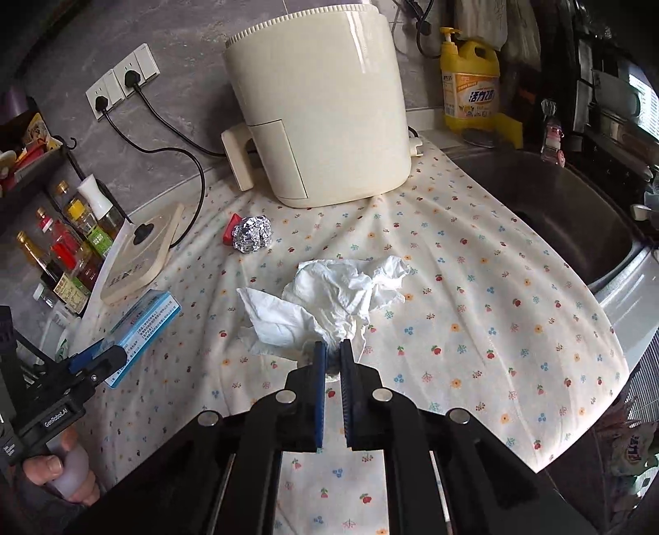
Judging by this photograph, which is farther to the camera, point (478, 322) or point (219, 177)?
point (219, 177)

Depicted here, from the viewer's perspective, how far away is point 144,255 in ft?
1.132

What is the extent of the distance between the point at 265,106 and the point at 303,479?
0.344 metres

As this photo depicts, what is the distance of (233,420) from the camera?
0.065m

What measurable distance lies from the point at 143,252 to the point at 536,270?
0.552m

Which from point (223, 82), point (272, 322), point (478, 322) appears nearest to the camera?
point (272, 322)

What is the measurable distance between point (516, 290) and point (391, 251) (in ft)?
0.433

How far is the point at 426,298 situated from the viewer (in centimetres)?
21.3

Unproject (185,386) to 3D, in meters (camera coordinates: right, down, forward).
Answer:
(-0.145, 0.105, 0.209)

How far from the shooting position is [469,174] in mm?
392

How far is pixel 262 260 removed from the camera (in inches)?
11.63

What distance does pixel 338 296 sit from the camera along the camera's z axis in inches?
5.77

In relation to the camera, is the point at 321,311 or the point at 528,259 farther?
the point at 528,259

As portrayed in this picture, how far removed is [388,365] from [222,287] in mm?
202

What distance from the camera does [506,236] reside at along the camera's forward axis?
22.1cm

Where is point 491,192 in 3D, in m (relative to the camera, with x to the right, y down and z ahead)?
(0.337, -0.185, 0.423)

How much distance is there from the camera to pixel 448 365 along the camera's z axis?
17.1 cm
